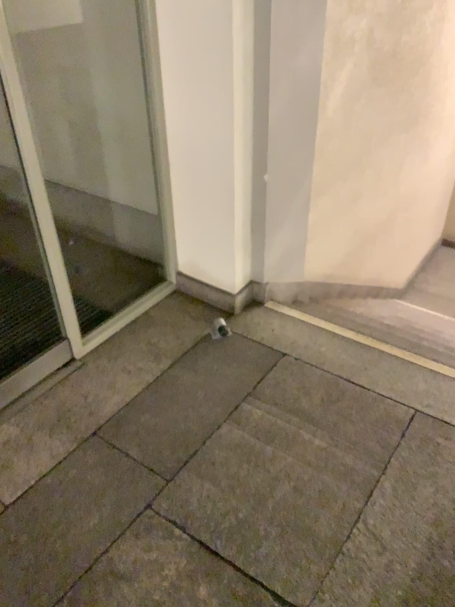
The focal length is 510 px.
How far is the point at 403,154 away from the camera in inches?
156

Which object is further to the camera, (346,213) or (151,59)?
(346,213)

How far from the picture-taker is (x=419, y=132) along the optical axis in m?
4.18

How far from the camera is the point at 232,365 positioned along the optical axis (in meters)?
2.13

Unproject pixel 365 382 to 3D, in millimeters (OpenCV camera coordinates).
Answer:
(552, 338, 2025)

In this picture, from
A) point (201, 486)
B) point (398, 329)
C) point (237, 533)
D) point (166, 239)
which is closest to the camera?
point (237, 533)

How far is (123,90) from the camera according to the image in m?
2.35

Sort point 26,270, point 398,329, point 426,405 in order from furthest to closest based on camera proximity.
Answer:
1. point 26,270
2. point 398,329
3. point 426,405

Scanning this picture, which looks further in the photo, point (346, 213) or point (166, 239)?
point (346, 213)

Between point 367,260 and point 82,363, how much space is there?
270 centimetres

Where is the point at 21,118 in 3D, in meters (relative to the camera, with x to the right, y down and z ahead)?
(-0.76, -0.66, 1.88)

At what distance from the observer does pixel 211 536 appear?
1505 mm

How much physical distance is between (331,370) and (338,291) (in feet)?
4.83

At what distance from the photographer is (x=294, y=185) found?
7.97ft

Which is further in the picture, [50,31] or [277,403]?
[50,31]

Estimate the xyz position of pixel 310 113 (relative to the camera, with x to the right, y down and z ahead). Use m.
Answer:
(0.39, -0.84, 2.33)

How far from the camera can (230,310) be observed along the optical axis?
2430 millimetres

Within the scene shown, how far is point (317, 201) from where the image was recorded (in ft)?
9.45

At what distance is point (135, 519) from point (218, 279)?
3.81 ft

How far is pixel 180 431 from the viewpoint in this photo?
6.02ft

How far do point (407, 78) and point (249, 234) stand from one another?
2104 mm

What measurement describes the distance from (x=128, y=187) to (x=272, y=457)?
160 cm

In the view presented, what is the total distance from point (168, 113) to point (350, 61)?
3.81 ft
